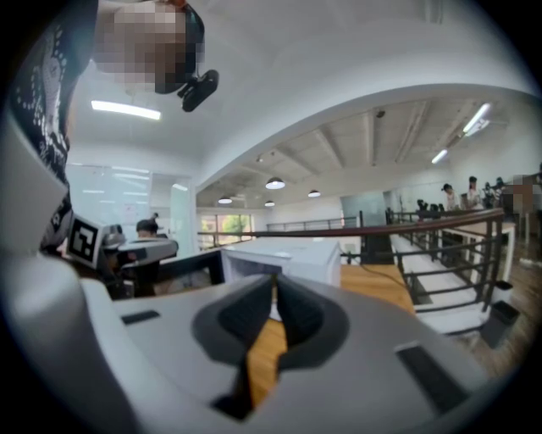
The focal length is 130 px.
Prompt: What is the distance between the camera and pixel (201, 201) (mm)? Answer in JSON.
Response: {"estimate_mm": 4958}

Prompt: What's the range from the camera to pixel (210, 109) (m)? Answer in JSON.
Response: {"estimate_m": 2.17}

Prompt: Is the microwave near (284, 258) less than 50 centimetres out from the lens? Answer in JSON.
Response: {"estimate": true}

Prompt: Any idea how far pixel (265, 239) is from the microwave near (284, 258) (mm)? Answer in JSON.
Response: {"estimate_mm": 295}

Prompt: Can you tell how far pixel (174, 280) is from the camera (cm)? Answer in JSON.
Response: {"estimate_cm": 33}

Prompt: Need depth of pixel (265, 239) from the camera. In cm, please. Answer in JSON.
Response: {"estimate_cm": 63}

